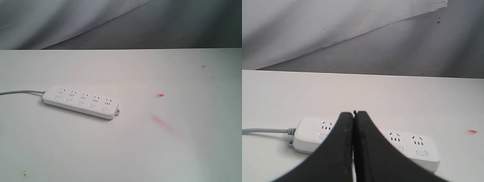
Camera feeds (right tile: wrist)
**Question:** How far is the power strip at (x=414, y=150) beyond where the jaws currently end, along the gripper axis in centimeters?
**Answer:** 22.9 cm

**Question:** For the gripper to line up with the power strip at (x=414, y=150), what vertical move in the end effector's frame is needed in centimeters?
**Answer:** down by 18.6 cm

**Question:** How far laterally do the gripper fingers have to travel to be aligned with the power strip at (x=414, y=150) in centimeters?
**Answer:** right by 10.5 cm

